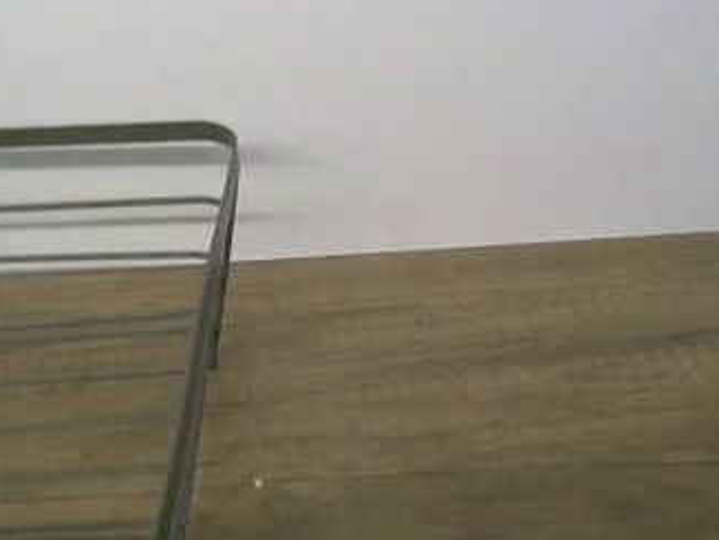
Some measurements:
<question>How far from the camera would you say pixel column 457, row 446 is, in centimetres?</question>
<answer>Roughly 38.2 cm.</answer>
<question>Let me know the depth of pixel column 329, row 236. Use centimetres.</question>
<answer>Roughly 49.8 cm.</answer>
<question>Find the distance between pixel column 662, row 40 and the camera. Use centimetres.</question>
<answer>Roughly 44.2 cm.</answer>
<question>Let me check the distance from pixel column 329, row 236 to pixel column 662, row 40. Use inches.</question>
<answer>Roughly 7.9 in.</answer>
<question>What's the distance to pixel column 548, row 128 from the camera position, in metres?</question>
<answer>Roughly 0.467 m.</answer>
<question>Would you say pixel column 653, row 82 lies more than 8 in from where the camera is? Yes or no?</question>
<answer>Yes.</answer>
